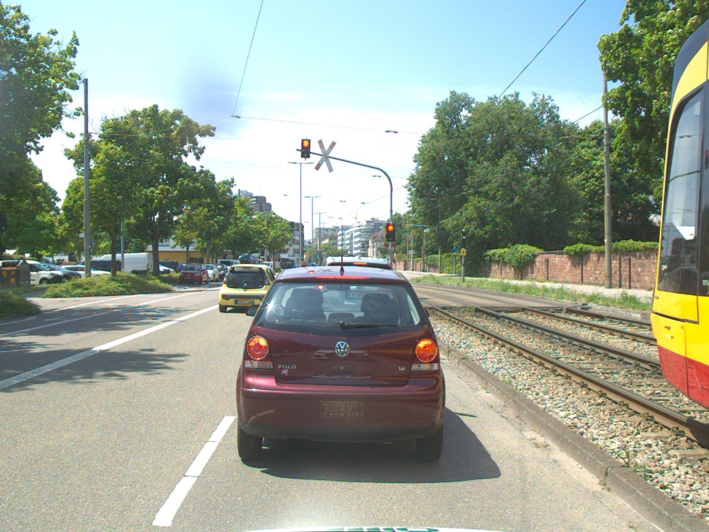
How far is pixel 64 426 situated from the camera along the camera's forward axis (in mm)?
6550

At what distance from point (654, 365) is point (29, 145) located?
22.2m

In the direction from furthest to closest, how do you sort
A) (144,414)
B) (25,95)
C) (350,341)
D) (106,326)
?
(25,95), (106,326), (144,414), (350,341)

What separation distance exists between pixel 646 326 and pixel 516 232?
6271cm

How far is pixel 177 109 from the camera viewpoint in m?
49.6

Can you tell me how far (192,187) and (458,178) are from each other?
32403 mm

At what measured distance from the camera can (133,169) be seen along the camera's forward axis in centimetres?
4146

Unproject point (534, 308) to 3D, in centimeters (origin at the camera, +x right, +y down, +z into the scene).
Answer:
(579, 130, 2311)

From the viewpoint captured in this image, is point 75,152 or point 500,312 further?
point 75,152

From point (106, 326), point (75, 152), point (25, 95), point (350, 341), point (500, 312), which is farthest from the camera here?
point (75, 152)

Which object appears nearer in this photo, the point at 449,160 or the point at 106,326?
the point at 106,326

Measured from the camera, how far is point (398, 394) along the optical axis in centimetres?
510

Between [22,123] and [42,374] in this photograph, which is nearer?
[42,374]

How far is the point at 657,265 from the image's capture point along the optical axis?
6.55m

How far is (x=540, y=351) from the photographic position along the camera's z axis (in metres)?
13.1

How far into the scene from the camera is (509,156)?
218 ft

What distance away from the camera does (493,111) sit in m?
69.4

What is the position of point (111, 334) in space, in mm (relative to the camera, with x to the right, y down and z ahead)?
(-5145, 1376, 15116)

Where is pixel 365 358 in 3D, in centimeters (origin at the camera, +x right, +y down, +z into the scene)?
(8, 63, 515)

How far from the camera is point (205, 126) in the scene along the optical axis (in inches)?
2050

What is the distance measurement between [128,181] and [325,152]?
1489 centimetres

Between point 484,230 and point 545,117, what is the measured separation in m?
13.4

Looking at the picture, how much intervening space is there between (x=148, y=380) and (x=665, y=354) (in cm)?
615
